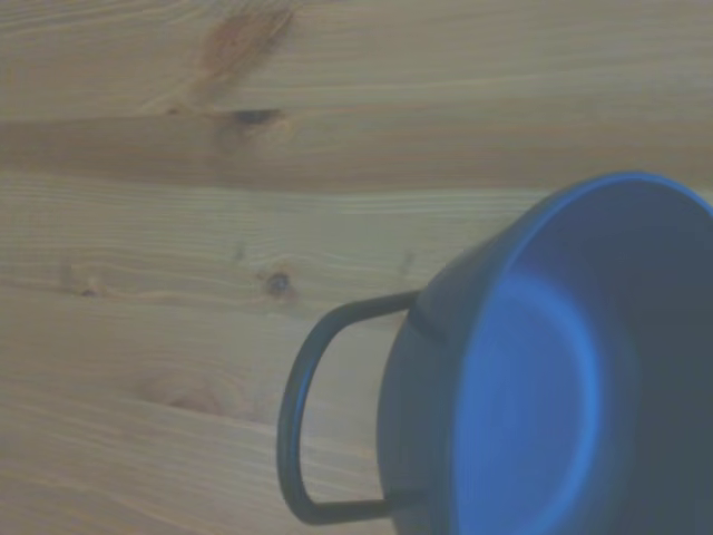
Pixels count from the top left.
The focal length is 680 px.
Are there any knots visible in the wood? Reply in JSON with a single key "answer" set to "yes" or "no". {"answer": "yes"}
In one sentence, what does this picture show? It shows a dark pot-like container with a looped handle on a wooden surface, seen from above.
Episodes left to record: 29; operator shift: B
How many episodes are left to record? 29 episodes
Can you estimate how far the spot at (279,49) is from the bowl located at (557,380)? The distance is about 7.6 inches.
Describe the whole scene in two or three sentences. A dark, round container with a looped side handle sits on a light wooden surface, partly cut off by the edge of the picture. Its inside has a strong blue sheen. The wood around it shows visible grain and several dark knots.
